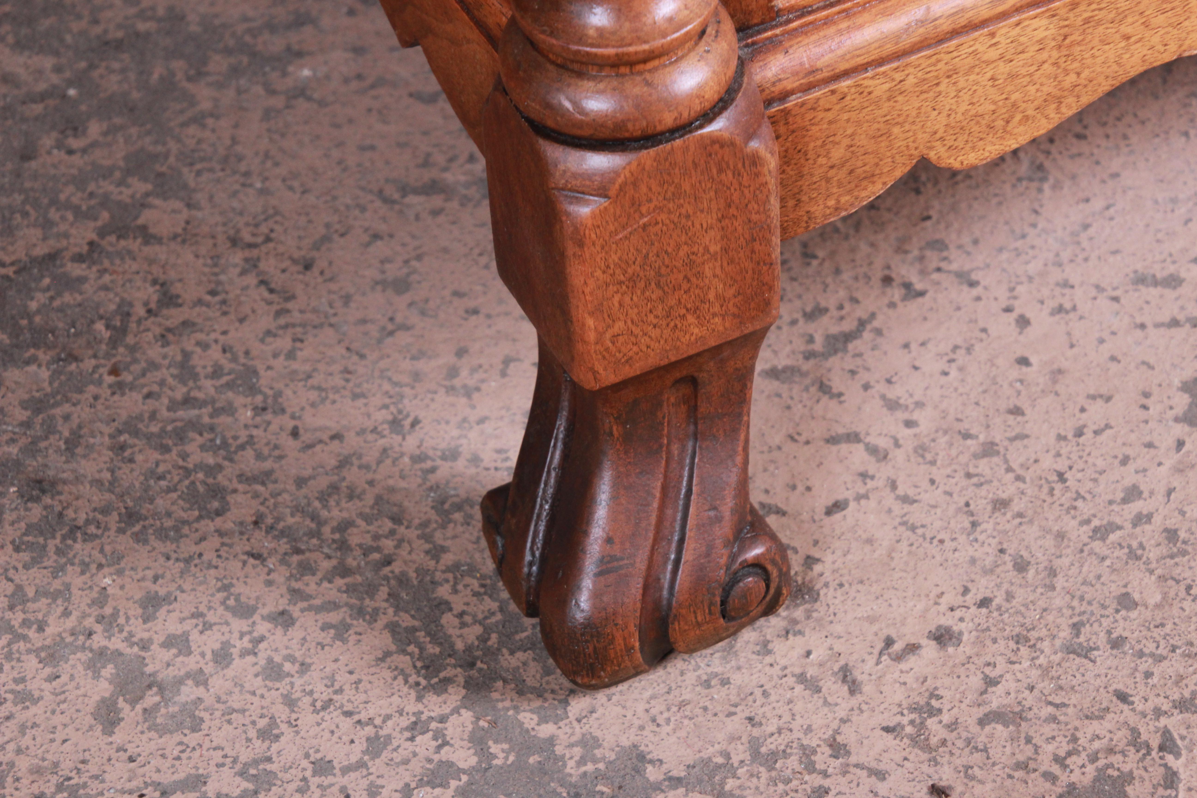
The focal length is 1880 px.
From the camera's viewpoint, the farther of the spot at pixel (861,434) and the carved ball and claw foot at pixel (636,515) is the spot at pixel (861,434).
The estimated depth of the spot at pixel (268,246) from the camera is 76.5 cm.
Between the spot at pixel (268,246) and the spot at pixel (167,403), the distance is 9.4 cm.
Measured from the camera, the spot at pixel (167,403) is 70.0 cm away.
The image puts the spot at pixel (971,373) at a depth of 69.9 cm.
